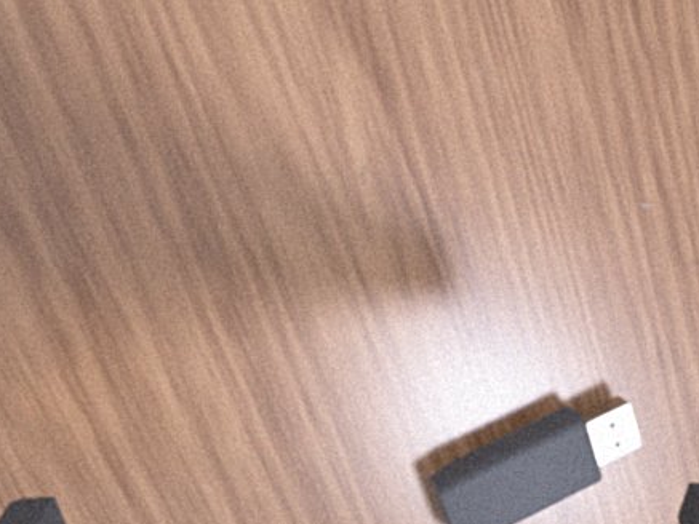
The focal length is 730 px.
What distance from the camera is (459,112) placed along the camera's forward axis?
5.77 inches

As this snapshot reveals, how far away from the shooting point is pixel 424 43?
0.14 meters

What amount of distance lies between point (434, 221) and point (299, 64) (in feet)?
0.14

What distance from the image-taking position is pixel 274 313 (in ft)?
0.48

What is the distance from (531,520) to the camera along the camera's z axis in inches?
6.82

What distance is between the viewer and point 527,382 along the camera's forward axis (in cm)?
16.5

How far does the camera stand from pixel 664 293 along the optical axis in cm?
16.8

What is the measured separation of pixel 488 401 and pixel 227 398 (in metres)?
0.06

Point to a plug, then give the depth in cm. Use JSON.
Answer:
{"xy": [531, 468], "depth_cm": 16.0}

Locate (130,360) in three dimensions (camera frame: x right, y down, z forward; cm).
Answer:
(-4.2, 1.9, 14.2)

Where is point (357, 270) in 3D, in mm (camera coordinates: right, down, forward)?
(2, 2, 149)

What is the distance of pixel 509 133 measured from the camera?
0.15m

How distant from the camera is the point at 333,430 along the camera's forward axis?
0.510 feet
